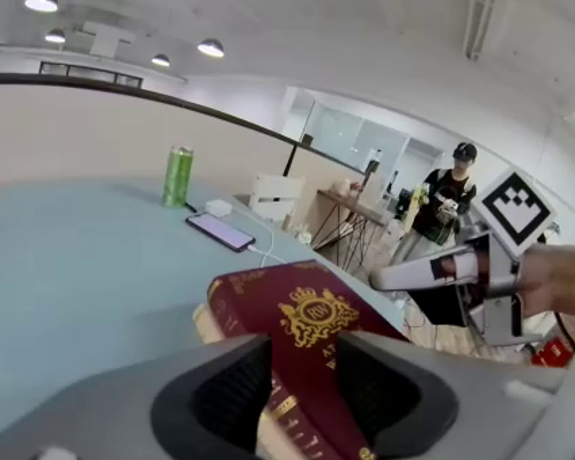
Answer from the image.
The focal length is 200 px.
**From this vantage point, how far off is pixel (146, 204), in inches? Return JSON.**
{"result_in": 17.4}

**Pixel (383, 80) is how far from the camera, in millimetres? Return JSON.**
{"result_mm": 2528}

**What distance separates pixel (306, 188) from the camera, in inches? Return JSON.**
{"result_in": 56.8}

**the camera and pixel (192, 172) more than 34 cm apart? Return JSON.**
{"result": true}

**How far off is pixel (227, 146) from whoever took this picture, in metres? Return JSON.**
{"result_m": 0.790}

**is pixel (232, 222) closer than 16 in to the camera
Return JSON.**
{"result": false}

